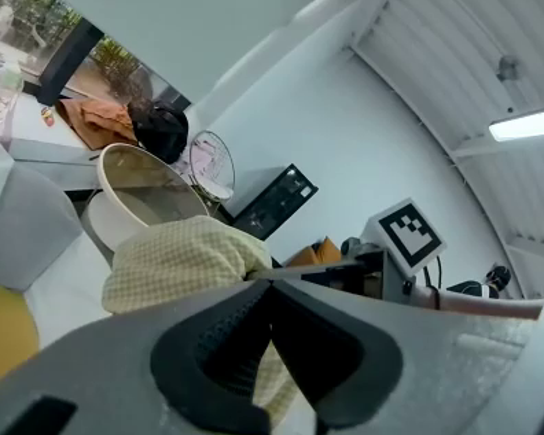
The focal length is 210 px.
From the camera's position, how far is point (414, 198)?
240.5 centimetres

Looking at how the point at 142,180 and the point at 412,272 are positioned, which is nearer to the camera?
the point at 412,272

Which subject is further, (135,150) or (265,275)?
(135,150)

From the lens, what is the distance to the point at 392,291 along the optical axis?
0.156 meters

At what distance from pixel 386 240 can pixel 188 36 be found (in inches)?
48.07

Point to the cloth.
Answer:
[180, 258]

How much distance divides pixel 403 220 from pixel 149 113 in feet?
4.288

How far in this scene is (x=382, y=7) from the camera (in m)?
1.356

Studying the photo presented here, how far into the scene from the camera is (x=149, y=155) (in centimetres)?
100.7

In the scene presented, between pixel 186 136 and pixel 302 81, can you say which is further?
pixel 302 81

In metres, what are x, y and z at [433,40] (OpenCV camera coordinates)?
(1.662, -1.686, 1.281)

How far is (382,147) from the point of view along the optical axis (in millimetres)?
2323

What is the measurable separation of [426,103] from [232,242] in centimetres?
316.0

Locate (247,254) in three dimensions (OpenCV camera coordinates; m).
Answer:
(-0.023, 0.036, 0.200)

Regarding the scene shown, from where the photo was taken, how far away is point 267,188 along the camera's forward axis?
2099 millimetres

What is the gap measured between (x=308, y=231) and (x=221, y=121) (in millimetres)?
1643

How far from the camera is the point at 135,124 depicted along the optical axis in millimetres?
924

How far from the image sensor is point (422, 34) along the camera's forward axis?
1321 mm
